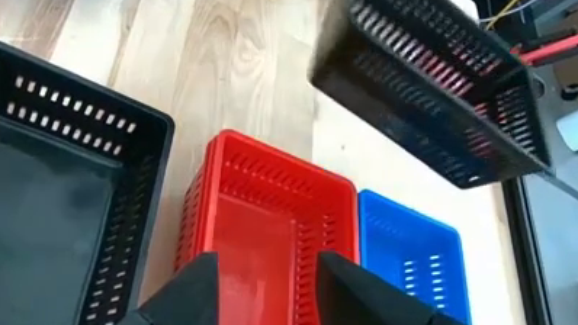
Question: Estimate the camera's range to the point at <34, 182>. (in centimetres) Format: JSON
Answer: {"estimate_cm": 26.3}

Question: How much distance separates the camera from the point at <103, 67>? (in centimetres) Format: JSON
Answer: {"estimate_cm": 33.6}

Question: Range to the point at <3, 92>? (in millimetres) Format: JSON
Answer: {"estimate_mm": 247}

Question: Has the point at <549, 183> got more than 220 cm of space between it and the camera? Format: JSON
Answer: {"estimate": true}

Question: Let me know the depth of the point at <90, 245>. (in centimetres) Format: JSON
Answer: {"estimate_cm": 26.9}

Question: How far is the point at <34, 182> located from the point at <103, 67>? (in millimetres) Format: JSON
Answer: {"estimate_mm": 111}

